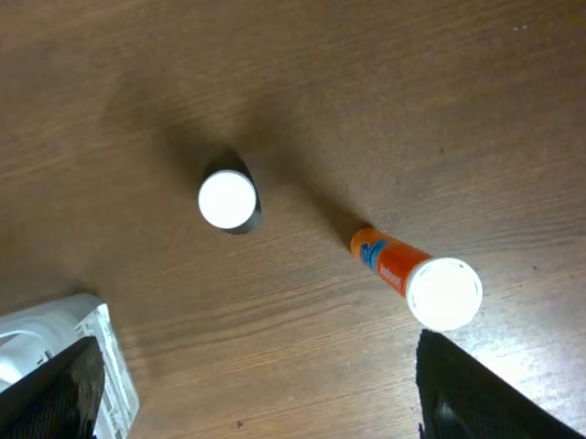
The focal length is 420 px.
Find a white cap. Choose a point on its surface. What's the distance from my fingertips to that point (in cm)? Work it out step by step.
Where the fingertips would meet: pixel (243, 359), depth ~ 9.5 cm
White cap: pixel (444, 287), depth ~ 19.3 cm
Forward = object depth - fingertip depth = 19.3 - 9.5 = 9.8 cm
Right of the fingertips ~ 9.4 cm
Down from the fingertips ~ 0.3 cm
Straight-line distance = sqrt(forward**2 + right**2 + down**2) = sqrt(9.8**2 + 9.4**2 + 0.3**2) = 13.6 cm
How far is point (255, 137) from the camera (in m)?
0.325
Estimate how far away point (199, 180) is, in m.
0.329
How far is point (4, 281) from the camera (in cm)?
33.8
